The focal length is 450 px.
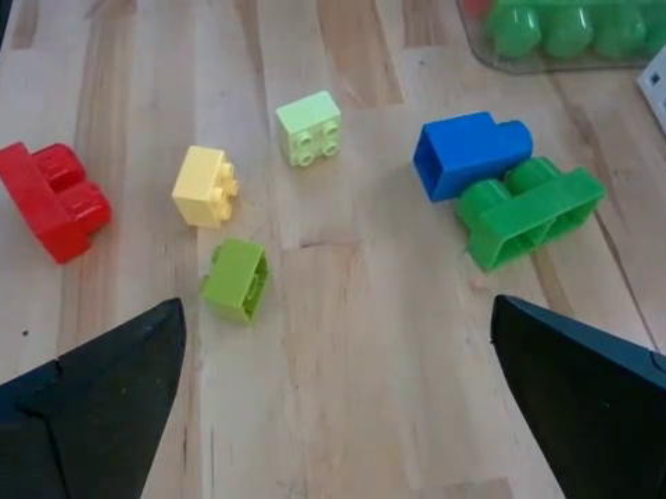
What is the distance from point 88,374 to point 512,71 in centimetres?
31.5

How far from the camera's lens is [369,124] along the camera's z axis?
28.4 cm

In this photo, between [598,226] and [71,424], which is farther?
[598,226]

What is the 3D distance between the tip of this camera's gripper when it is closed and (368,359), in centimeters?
11.9

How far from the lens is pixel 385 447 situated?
8.09 inches

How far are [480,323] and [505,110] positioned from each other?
143 millimetres

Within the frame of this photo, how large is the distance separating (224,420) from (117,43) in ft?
0.89

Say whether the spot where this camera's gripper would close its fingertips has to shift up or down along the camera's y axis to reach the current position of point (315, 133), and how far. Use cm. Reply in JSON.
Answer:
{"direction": "up", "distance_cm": 8.2}

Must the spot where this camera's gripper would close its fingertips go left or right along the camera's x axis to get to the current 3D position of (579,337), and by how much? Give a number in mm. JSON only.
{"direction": "right", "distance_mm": 40}

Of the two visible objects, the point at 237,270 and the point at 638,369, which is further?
the point at 237,270

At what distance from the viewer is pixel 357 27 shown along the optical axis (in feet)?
1.05

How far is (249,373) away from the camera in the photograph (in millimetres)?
218

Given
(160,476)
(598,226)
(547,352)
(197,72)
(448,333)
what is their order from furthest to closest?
(197,72)
(598,226)
(448,333)
(160,476)
(547,352)

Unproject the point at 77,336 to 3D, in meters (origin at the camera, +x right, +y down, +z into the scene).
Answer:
(-0.131, 0.044, 0.223)

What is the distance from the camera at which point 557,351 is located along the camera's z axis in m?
0.09

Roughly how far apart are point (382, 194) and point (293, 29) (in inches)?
5.86

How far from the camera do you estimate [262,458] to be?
20.2 centimetres

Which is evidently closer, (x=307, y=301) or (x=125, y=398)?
(x=125, y=398)

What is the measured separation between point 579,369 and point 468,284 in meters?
0.16

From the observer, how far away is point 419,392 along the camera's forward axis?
8.51 inches

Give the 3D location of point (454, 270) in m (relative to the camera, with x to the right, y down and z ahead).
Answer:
(0.064, 0.011, 0.243)

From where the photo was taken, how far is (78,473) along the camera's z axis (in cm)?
6.3

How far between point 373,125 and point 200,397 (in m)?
0.19

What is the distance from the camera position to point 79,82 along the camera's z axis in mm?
296

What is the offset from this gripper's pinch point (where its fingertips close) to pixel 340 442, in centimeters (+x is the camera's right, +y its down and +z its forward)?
(-0.1, 7.0, 9.6)

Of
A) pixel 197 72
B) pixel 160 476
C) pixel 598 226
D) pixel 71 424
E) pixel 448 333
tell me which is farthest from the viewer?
pixel 197 72

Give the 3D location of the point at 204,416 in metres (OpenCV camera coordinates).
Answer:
(-0.060, 0.078, 0.209)
